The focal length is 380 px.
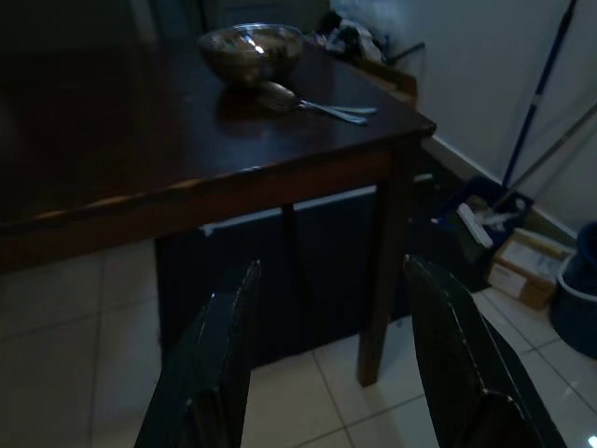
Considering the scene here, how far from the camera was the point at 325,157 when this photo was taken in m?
0.45

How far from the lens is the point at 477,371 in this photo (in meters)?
0.07

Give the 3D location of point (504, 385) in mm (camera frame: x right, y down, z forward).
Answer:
(36, 29, 67)

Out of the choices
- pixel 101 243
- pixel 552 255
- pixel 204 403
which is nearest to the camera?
pixel 204 403

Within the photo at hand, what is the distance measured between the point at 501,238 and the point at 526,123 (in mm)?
382

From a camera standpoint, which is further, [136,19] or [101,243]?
[136,19]

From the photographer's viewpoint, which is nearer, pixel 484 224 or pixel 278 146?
pixel 278 146

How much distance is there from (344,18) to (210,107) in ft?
4.51

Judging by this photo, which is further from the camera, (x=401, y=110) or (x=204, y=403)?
(x=401, y=110)

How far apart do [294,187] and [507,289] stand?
0.91 metres

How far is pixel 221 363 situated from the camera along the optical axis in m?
0.07

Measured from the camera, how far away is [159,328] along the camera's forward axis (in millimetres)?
1026

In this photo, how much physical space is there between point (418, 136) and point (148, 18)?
3.625 ft

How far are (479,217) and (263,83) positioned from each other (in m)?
0.98

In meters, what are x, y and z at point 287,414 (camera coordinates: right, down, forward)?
(-0.032, 0.453, 0.887)

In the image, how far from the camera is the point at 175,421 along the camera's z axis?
6.1cm

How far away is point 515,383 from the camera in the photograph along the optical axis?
6.8 cm

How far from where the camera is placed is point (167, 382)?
0.07 meters

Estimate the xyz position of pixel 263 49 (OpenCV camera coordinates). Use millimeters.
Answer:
(-63, -290, 627)

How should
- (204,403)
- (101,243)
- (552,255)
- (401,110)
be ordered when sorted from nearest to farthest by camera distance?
(204,403) → (101,243) → (401,110) → (552,255)

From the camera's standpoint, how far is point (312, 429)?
0.86 m

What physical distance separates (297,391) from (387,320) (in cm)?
32.1

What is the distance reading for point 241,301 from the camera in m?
0.09
